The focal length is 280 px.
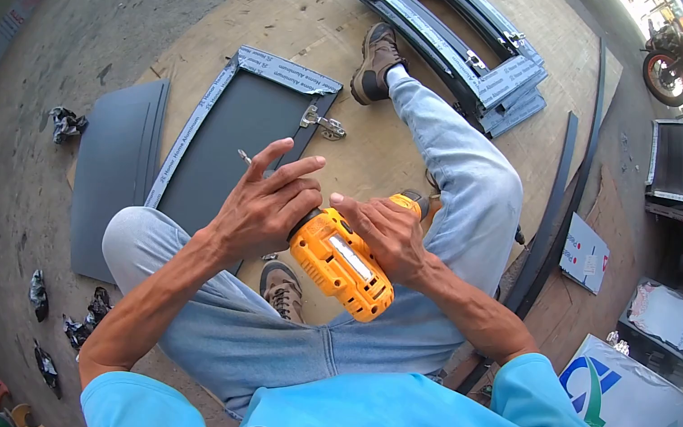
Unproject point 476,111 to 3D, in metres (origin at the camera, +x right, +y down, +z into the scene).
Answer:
(0.355, -0.266, 0.626)

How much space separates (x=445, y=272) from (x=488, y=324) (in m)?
0.098

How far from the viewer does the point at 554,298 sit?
675 mm

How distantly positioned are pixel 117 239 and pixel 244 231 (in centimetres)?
18.3

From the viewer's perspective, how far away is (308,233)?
0.856 feet

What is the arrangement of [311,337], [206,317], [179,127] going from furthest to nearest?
[179,127]
[311,337]
[206,317]

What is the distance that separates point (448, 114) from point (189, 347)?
55.4cm

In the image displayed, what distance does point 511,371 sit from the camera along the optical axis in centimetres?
25.1

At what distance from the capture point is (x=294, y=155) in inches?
25.69

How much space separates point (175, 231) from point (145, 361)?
66.8 cm

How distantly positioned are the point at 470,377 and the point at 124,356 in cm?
82.7

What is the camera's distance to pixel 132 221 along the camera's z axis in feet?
0.895

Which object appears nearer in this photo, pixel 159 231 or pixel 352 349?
pixel 159 231

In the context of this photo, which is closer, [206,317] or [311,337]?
[206,317]

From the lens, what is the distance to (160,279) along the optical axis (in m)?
0.243

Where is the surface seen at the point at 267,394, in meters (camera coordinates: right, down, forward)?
(-0.089, 0.223, 0.279)

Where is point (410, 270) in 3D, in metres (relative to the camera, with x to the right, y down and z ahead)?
(0.079, 0.063, 0.304)

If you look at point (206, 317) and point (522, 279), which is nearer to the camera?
point (206, 317)

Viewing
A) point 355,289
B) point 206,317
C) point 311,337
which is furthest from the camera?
point 311,337

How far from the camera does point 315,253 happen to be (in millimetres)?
258

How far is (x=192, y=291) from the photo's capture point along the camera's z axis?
27.1 centimetres

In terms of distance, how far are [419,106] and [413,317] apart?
38.6 cm

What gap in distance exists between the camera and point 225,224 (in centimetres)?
26.4
